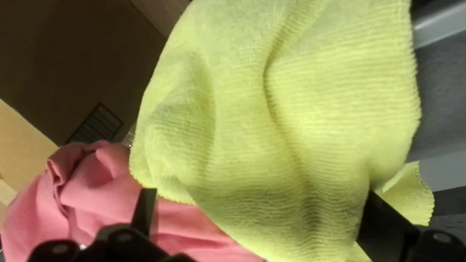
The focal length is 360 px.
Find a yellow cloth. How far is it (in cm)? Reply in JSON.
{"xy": [290, 95], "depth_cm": 13.2}
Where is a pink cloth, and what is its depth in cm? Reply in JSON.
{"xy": [87, 194], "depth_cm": 19.9}
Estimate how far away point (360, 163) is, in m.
0.129
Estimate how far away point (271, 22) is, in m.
0.144
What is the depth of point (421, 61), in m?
0.110
